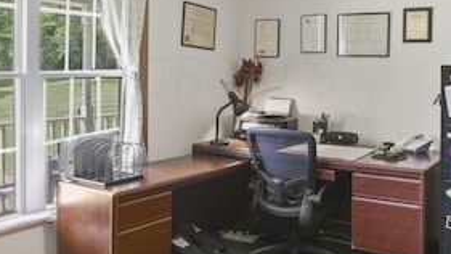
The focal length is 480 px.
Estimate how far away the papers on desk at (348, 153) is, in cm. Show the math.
Edge pixels: (316, 148), (373, 151)
True size across the line of sight: about 39.2 cm
Size in pixels = sqrt((373 - 316)^2 + (151 - 148)^2) = 57 px
Distance from the camera = focal length * true size / size in pixels = 480 * 39.2 / 57 = 330.1 cm
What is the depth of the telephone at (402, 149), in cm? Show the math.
Edge pixels: (370, 155), (433, 142)
True size across the line of sight: about 42.8 cm
Size in pixels = sqrt((433 - 370)^2 + (155 - 142)^2) = 64 px
Distance from the camera = focal length * true size / size in pixels = 480 * 42.8 / 64 = 321.0 cm
